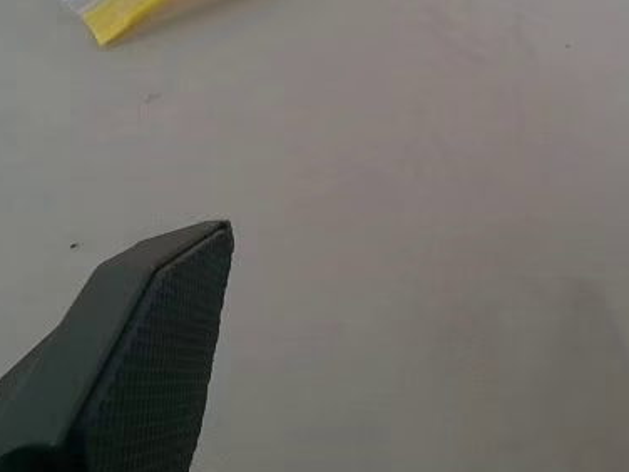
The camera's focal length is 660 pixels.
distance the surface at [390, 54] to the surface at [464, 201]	4.3 centimetres.
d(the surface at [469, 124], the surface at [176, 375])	8.3 centimetres.
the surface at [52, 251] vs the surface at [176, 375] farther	The surface at [52, 251].
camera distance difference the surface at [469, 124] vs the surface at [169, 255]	5.3 centimetres.
